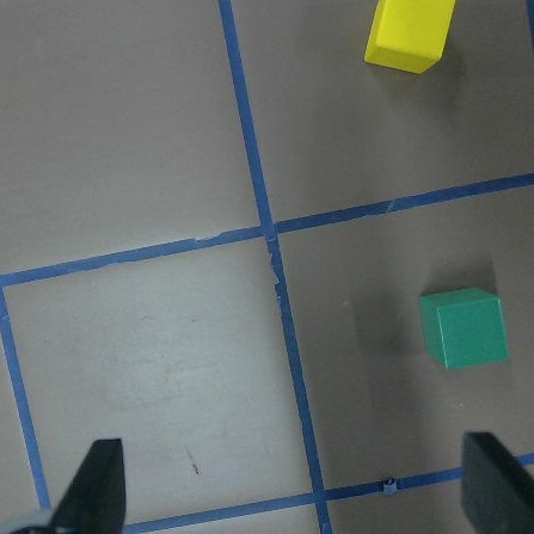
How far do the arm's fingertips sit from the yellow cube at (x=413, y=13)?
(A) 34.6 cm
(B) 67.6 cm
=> A
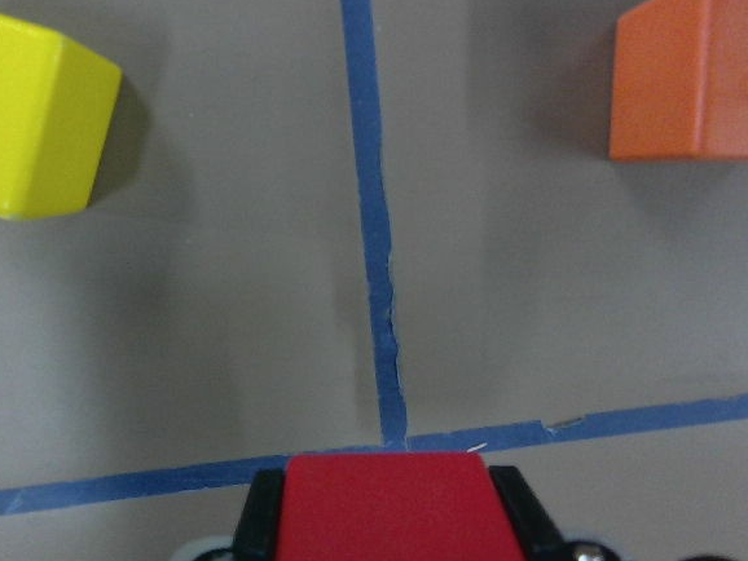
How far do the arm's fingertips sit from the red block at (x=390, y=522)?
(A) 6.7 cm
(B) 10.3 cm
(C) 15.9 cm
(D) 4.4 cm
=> D
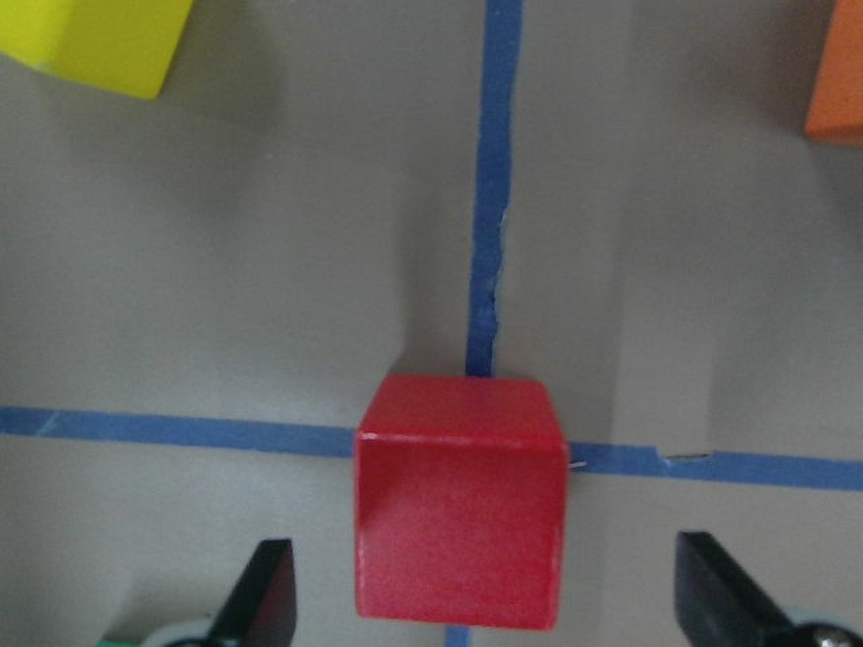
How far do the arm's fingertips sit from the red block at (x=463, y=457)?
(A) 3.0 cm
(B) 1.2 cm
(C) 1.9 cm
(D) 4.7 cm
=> A
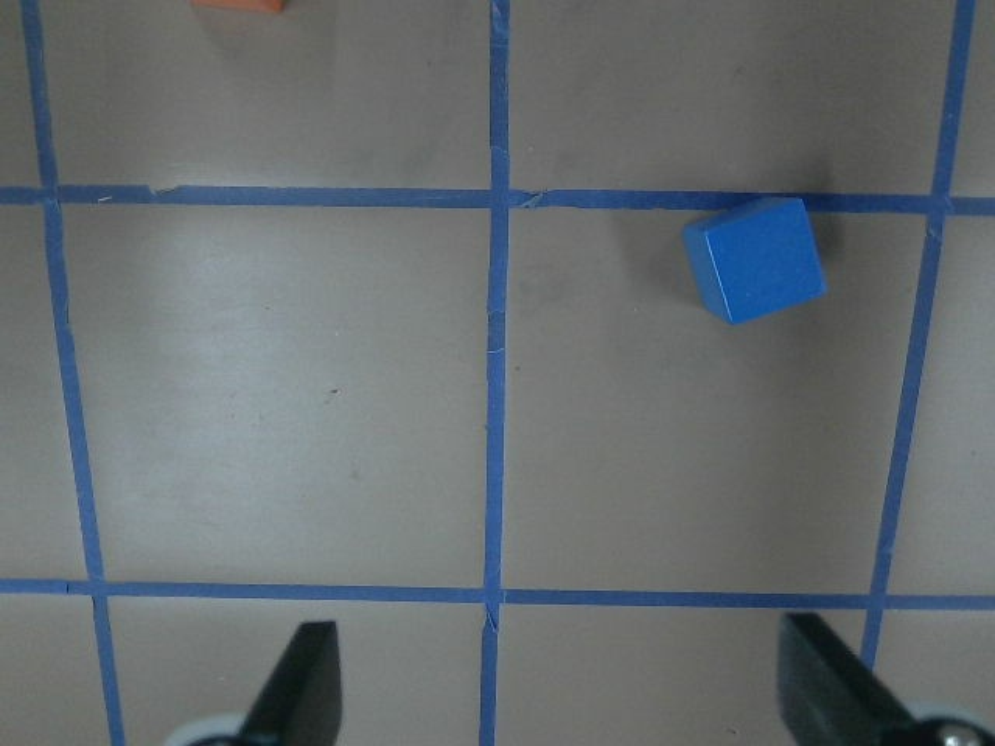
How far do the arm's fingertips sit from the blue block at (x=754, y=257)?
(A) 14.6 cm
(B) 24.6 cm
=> B
